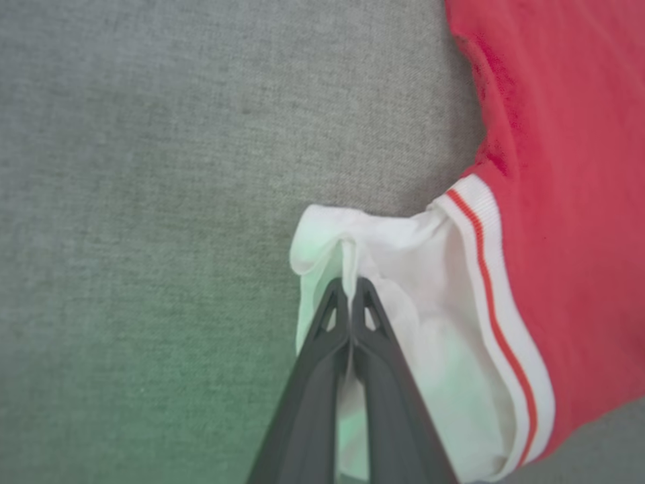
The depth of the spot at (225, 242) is 0.111 m.
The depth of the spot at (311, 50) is 0.120 m.
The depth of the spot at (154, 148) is 0.108 m.
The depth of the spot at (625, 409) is 0.150 m.
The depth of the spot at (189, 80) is 0.111 m.
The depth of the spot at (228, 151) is 0.112 m.
